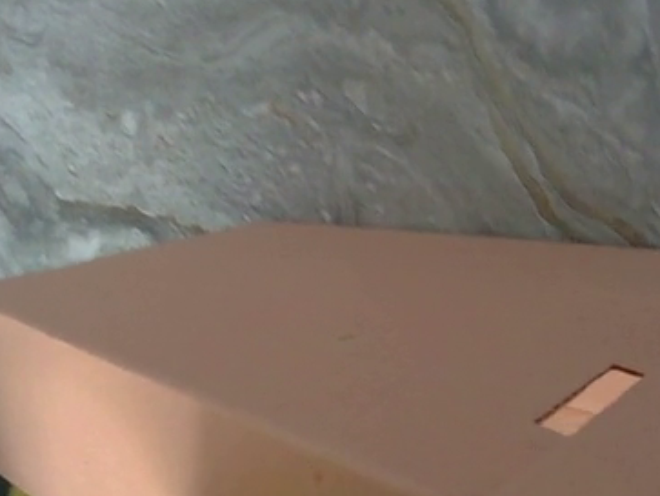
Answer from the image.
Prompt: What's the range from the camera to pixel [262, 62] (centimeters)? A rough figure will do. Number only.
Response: 22

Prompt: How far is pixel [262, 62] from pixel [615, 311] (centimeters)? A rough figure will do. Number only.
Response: 14

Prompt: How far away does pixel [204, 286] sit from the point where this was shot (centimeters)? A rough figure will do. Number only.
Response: 15

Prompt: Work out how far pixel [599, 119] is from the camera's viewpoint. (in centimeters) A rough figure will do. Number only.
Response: 15

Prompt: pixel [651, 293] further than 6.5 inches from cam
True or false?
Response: False.

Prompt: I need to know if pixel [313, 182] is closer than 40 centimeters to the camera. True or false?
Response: True.

